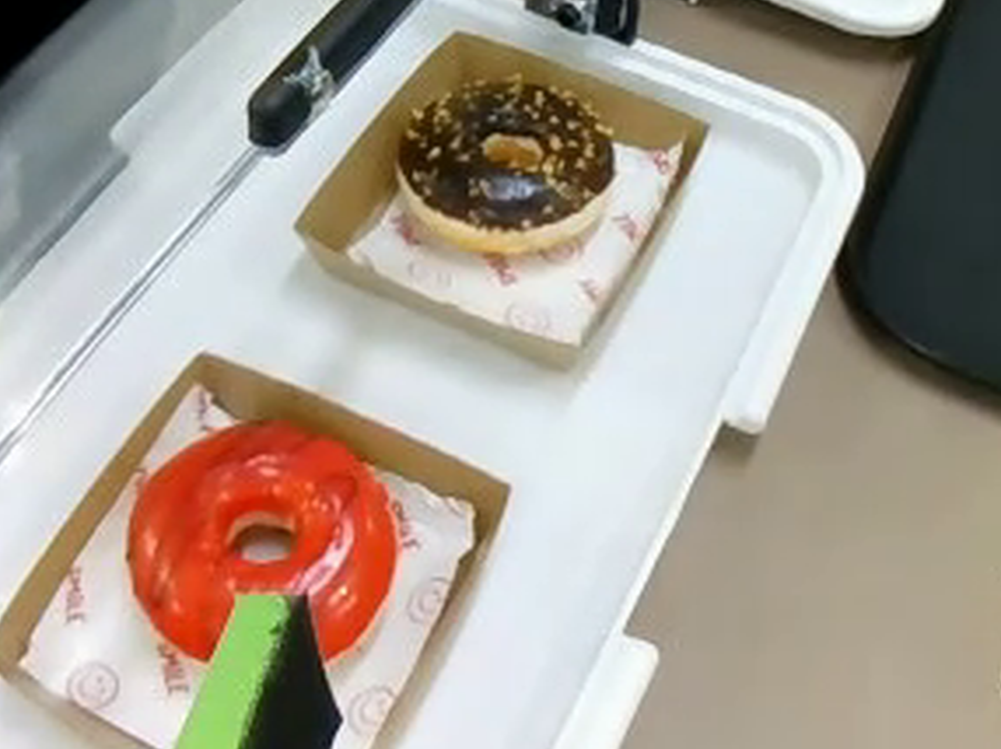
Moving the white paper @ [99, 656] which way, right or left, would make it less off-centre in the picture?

right

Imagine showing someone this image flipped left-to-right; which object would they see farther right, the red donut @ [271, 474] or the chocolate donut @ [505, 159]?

the red donut

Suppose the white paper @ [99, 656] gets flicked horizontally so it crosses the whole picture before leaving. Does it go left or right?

right

